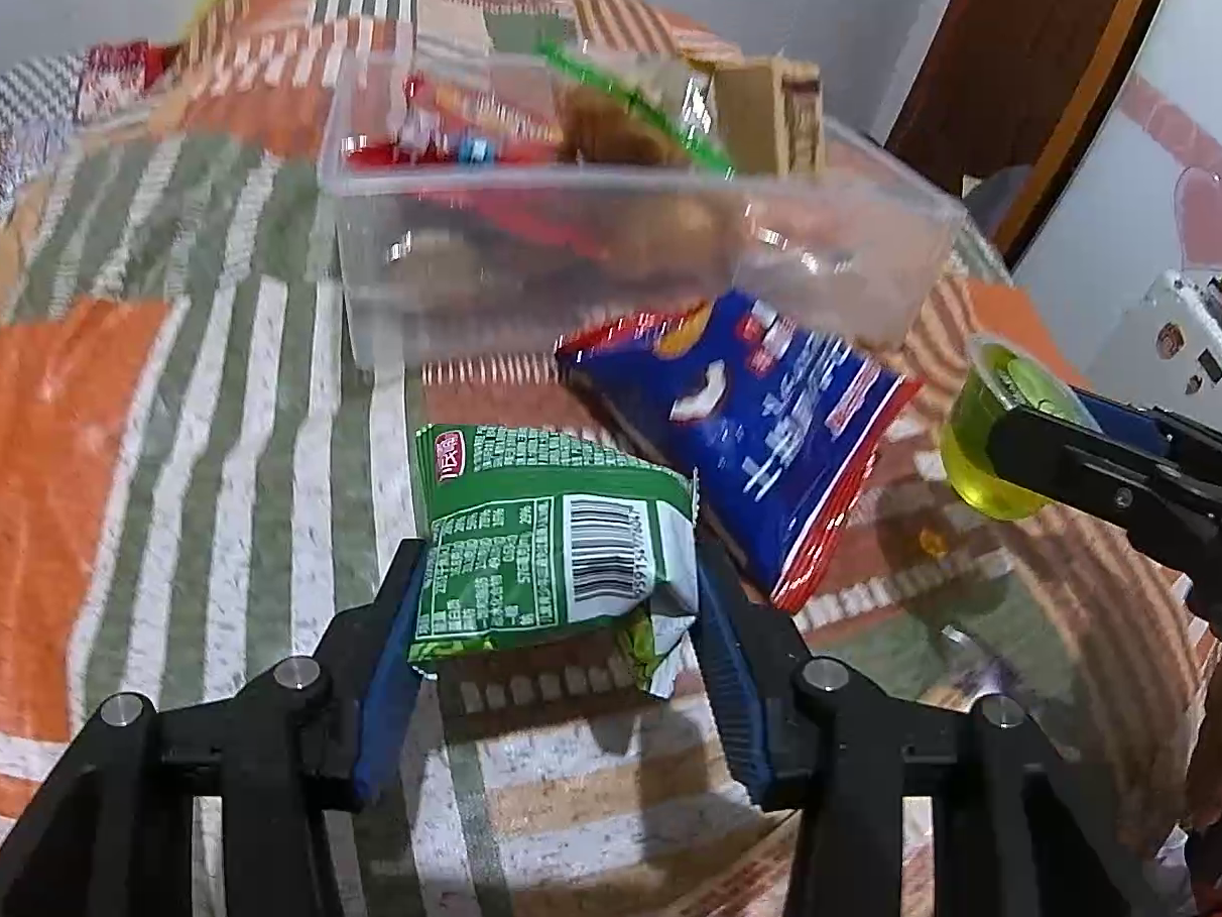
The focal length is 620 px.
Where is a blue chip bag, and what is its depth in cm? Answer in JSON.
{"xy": [745, 398], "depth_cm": 17.1}
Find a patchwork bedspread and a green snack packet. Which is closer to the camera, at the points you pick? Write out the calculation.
Patchwork bedspread: at (151, 467), depth: about 16.8 cm
Green snack packet: at (555, 536), depth: about 10.1 cm
Depths: 10.1 < 16.8
Answer: green snack packet
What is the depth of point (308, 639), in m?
0.138
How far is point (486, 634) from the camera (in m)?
0.092
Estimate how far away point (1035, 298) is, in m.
1.087
